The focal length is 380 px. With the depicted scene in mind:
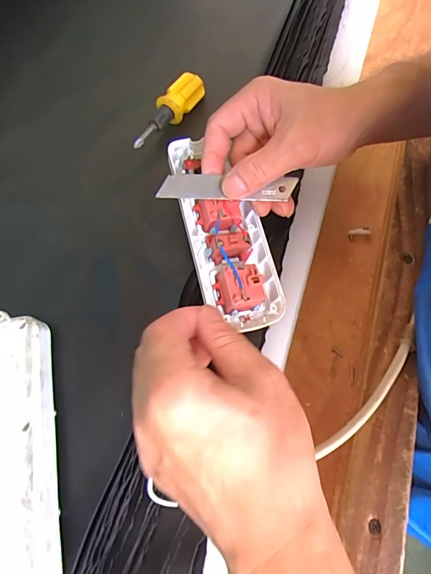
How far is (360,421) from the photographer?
0.253 meters

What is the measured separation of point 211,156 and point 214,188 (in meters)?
0.023

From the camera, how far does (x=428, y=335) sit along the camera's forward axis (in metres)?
0.254

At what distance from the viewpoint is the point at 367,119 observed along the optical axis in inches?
10.04

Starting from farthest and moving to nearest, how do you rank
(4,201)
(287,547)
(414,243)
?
(4,201) → (414,243) → (287,547)

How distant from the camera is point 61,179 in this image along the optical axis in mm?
339

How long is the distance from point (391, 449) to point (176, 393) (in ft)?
0.546

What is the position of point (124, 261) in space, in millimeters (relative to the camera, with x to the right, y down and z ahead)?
(-68, -20, 292)

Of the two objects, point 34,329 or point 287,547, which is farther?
point 34,329

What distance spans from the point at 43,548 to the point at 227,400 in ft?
0.410

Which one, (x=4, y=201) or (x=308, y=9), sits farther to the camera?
(x=308, y=9)

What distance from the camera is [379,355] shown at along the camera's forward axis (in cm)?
27.4

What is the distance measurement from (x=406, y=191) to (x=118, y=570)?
0.347m

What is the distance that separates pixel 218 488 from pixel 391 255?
0.229 metres

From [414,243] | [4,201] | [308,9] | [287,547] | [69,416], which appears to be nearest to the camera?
[287,547]

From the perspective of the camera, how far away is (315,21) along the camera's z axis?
1.373ft

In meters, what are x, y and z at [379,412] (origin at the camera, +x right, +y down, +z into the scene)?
(0.112, 0.084, 0.259)

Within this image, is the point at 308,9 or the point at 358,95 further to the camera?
the point at 308,9

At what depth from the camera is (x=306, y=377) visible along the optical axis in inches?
12.29

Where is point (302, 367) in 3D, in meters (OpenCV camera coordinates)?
(0.072, 0.066, 0.316)

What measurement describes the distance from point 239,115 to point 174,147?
0.061 m

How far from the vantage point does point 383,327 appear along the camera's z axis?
282 millimetres

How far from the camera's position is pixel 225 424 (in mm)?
164
